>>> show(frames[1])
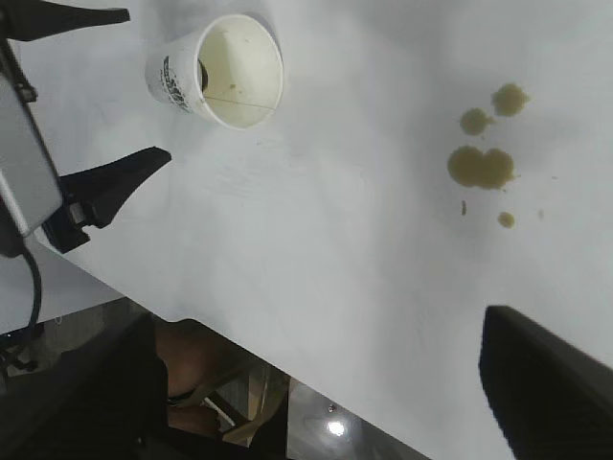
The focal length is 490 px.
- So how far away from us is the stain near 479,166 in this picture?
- 31.9cm
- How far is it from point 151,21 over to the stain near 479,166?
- 36.5cm
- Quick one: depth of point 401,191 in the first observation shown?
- 35.5cm
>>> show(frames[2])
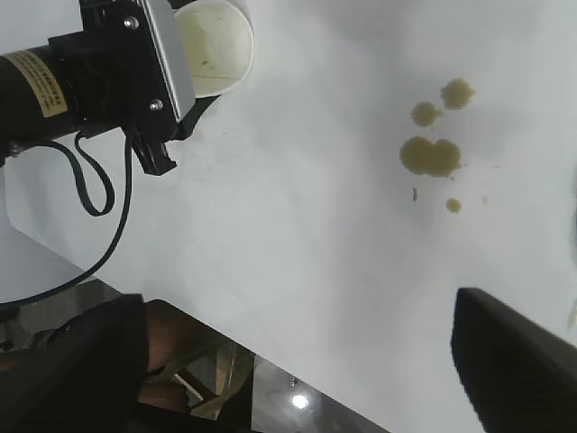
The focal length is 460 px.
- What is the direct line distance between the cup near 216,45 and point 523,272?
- 30.3cm
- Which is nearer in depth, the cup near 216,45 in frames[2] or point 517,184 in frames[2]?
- Point 517,184 in frames[2]
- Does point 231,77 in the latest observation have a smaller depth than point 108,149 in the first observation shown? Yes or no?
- Yes
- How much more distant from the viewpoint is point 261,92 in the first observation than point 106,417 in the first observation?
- 31.6cm
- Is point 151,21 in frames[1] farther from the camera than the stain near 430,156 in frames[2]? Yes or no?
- Yes
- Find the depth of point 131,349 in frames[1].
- 10.5cm
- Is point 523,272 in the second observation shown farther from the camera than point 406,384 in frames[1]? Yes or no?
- No
